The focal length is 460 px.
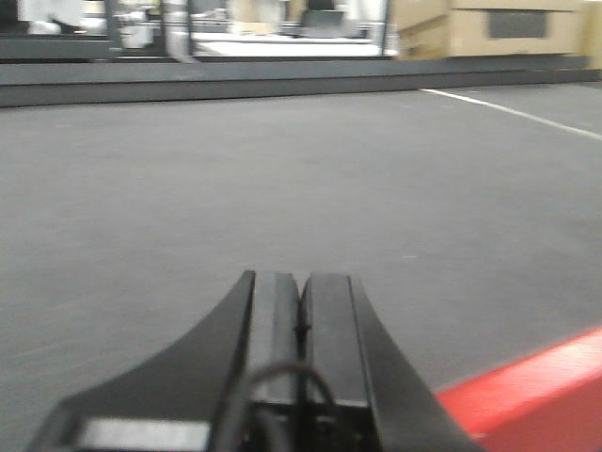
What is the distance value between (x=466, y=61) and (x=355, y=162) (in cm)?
83.4

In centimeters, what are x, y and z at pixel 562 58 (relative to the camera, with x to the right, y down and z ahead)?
(86.1, -46.4, 149.4)

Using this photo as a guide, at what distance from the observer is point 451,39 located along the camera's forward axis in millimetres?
1272

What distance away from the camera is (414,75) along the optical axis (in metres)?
1.279

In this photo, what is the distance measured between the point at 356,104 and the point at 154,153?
544 millimetres

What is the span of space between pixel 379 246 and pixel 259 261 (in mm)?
119

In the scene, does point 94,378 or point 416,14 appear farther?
point 416,14

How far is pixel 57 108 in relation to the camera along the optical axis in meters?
0.931

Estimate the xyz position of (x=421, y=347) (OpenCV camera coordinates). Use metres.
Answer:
(0.087, 0.094, 0.312)

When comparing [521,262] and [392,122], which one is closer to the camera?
[521,262]

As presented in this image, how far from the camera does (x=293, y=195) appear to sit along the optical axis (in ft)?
1.847

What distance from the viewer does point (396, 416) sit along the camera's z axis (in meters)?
0.070

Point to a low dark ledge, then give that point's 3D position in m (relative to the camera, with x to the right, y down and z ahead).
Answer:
(283,79), at (-0.017, -0.293, 1.091)

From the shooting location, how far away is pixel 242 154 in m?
0.703

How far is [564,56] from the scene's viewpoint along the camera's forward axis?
58.98 inches

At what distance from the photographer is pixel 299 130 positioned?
0.839 m

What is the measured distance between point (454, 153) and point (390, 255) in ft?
1.237

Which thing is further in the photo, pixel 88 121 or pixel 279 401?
pixel 88 121
